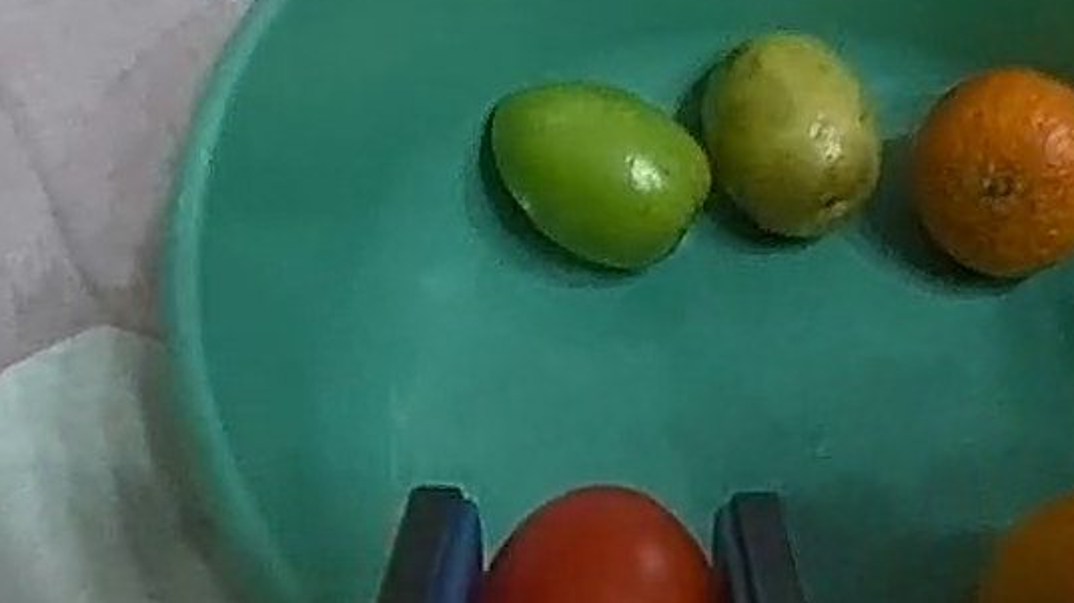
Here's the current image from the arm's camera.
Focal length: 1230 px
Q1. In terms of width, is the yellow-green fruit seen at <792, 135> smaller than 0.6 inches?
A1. no

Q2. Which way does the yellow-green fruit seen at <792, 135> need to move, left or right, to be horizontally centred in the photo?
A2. left

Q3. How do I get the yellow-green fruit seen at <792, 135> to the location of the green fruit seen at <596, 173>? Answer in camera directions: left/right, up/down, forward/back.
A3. left by 1.5 inches, down by 0.3 inches and back by 0.2 inches

